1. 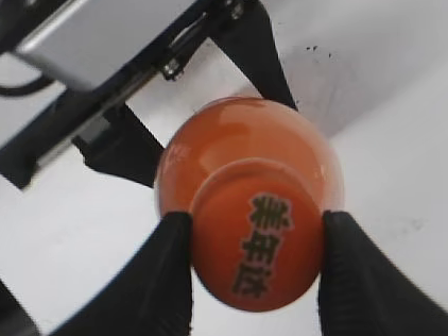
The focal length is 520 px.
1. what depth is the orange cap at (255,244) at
11.0 cm.
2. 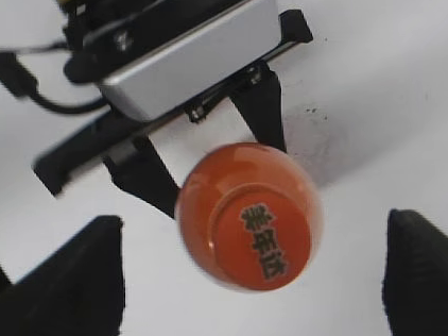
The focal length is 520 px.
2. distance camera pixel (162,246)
41.4 cm.
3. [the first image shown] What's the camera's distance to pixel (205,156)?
15.9 cm.
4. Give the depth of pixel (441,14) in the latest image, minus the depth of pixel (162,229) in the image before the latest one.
28.8 cm.
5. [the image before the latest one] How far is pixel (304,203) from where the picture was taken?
11.0 cm.
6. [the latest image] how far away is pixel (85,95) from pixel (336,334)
26.8 cm.
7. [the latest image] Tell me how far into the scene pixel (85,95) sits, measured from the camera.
41.1 cm.
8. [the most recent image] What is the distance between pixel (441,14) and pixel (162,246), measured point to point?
28.5 cm.
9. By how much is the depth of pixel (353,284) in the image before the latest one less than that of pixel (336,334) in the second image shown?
31.7 cm.
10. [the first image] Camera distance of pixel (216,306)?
37.5 cm.
